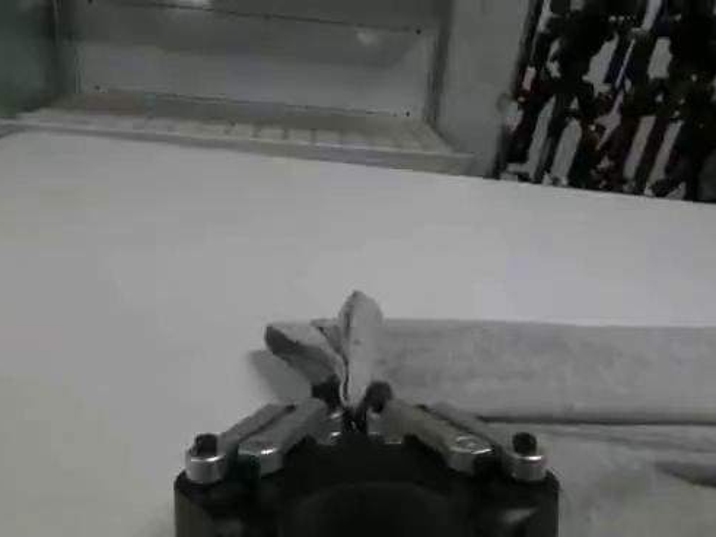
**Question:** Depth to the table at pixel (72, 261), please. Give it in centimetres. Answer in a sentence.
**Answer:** Looking through the camera, the table at pixel (72, 261) is about 30.8 cm away.

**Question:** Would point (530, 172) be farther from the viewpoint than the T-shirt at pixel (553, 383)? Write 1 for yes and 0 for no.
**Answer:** 1

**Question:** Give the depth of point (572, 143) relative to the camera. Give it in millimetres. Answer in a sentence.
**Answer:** In this image, the depth of point (572, 143) is roughly 1064 mm.

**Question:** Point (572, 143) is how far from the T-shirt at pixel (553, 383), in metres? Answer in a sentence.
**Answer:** Going straight from the T-shirt at pixel (553, 383) to point (572, 143) covers 0.949 m.

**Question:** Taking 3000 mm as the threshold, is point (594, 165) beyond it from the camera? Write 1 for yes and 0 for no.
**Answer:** 0

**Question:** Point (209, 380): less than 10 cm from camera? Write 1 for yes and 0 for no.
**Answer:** 0

